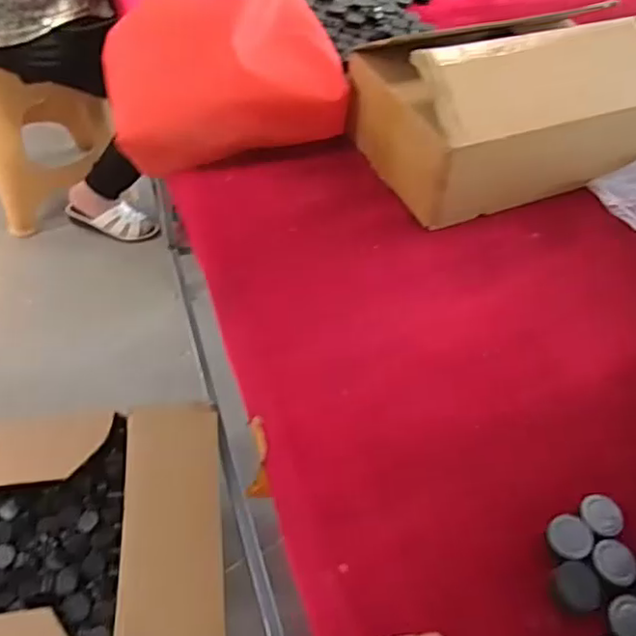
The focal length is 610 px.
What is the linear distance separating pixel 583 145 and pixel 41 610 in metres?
0.996

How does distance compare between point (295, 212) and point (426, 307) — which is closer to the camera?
point (426, 307)

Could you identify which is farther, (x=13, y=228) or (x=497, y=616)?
(x=13, y=228)

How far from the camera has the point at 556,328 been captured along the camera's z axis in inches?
25.25

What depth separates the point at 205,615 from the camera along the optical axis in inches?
38.24

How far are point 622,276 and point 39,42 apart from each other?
137.6cm

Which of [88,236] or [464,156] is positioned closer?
[464,156]

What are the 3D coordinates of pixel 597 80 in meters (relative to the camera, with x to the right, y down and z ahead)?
(0.335, -0.285, 0.691)

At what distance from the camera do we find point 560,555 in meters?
0.471

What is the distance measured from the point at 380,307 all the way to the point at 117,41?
498 millimetres

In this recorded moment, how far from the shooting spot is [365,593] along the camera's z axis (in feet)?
1.571

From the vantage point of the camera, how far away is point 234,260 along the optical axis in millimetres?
680

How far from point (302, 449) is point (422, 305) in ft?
0.702

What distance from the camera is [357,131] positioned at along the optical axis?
0.810m

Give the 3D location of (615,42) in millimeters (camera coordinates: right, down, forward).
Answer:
(372, -344, 715)

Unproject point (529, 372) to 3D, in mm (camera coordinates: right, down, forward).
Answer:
(213, 53, 611)

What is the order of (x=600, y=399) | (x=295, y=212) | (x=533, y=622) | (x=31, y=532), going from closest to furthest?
(x=533, y=622) < (x=600, y=399) < (x=295, y=212) < (x=31, y=532)

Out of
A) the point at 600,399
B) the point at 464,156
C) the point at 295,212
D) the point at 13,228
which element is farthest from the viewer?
the point at 13,228

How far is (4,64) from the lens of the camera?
1.455m

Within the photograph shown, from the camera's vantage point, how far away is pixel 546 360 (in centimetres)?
61.8

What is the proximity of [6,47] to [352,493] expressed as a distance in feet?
4.569

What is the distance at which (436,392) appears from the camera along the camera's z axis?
59.0cm

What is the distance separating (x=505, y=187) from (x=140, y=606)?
806mm
